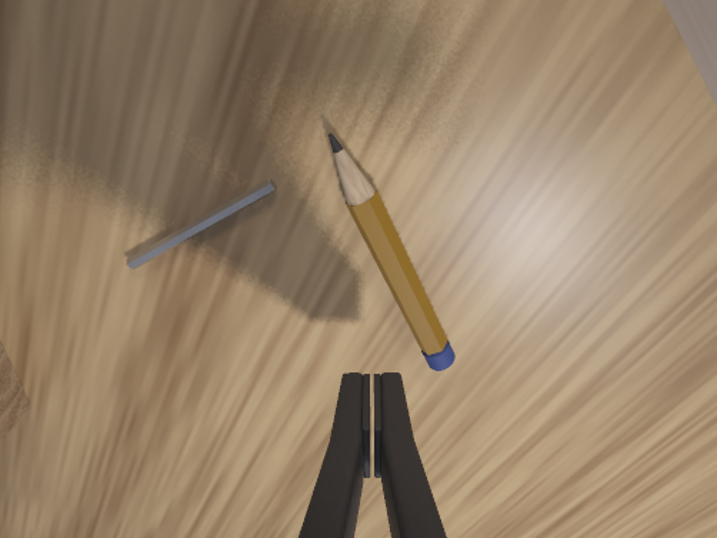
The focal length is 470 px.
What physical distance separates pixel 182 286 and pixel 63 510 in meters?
0.156

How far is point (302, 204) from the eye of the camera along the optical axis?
5.25 inches

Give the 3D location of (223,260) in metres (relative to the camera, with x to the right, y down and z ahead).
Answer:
(-0.041, -0.003, 0.146)

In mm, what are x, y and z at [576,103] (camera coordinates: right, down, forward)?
(54, -41, 113)

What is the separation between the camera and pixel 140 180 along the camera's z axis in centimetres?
13.1

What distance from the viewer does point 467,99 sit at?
4.48 inches

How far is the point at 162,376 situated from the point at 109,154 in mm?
85

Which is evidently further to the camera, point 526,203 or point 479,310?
point 479,310

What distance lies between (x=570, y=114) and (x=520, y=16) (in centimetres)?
2.8

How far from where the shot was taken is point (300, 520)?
229 mm

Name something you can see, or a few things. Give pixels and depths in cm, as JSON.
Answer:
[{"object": "pencil", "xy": [393, 260], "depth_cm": 13.2}]

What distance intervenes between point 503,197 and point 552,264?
2.9cm

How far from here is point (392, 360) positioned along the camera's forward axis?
16.7 centimetres

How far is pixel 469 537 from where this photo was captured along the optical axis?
232mm

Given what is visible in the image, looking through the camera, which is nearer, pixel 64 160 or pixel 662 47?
pixel 662 47

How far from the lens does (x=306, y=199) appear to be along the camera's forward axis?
13.2cm

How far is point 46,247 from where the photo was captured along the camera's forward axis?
0.480 ft
